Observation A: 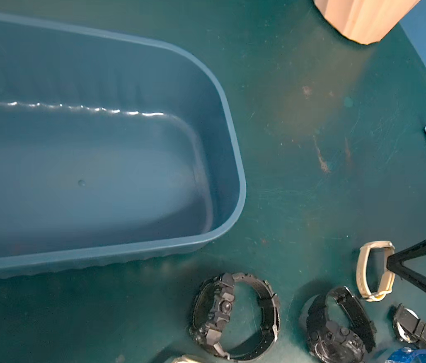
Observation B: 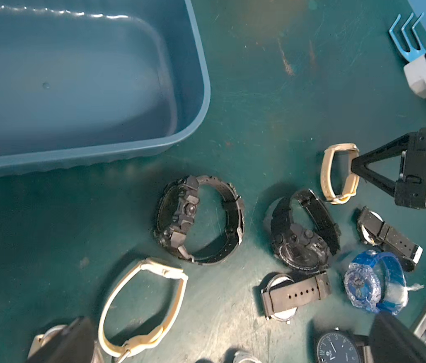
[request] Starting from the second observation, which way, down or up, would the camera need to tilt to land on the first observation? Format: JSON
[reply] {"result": "up"}
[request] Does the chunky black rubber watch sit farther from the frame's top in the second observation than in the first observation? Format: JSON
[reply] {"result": "no"}
